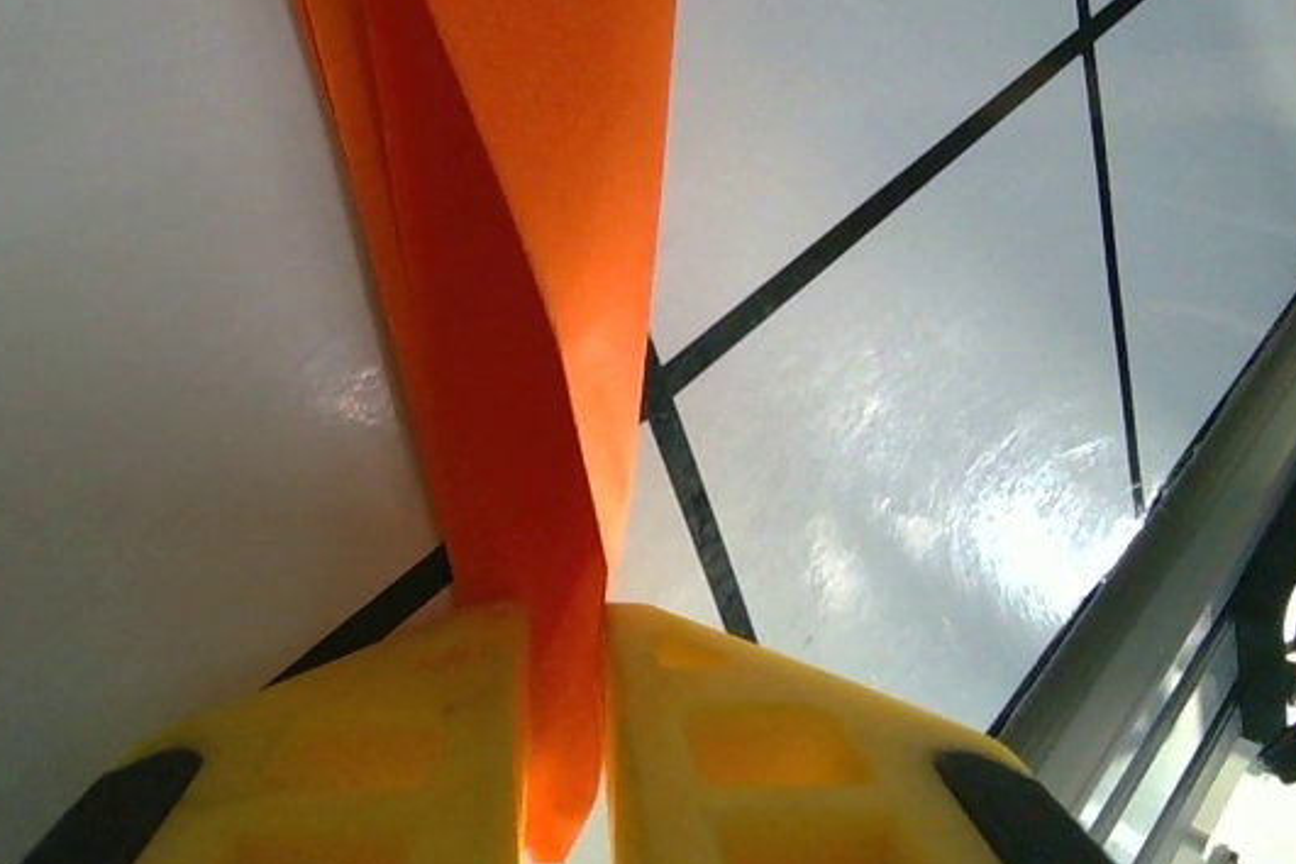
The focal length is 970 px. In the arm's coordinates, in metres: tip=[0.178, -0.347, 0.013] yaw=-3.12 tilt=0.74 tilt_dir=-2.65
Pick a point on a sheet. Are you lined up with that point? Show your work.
Sheet: pixel (504, 74)
Spot straight below the gripper: (561, 650)
Error right in the picture ~ -0.009 m
Error up in the picture ~ 0.054 m
Picture right, in the arm's axes = (cos(yaw), sin(yaw)) = (cos(-3.12), sin(-3.12)) = (-1.000, -0.022)
Picture up, in the arm's axes = (-sin(yaw), cos(yaw)) = (0.022, -1.000)
Move = error right * picture right + error up * picture up = -0.009 * (-1.000, -0.022) + 0.054 * (0.022, -1.000) = (0.010, -0.054) m
Goal = tip + move = (0.178, -0.347) + (0.010, -0.054) = (0.188, -0.401) m
Distance to move = sqrt(0.010**2 + (-0.054)**2) = 0.055 m
Lined up (within 0.02 m)? 0.055 >= 0.02, so no
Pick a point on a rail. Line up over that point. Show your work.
Rail: pixel (1211, 562)
Spot straight below the gripper: (561, 650)
Error right in the picture ~ 0.198 m
Error up in the picture ~ -0.046 m, ignoring height (the point only appears above the landing spot because of the viewpoint)
Picture right, in the arm's axes = (cos(yaw), sin(yaw)) = (cos(-3.12), sin(-3.12)) = (-1.000, -0.022)
Picture up, in the arm's axes = (-sin(yaw), cos(yaw)) = (0.022, -1.000)
Move = error right * picture right + error up * picture up = 0.198 * (-1.000, -0.022) + (-0.046) * (0.022, -1.000) = (-0.199, 0.042) m
Goal = tip + move = (0.178, -0.347) + (-0.199, 0.042) = (-0.021, -0.305) m
Distance to move = sqrt((-0.199)**2 + 0.042**2) = 0.203 m
Lined up before the move (within 0.02 m)? 0.203 >= 0.02, so no
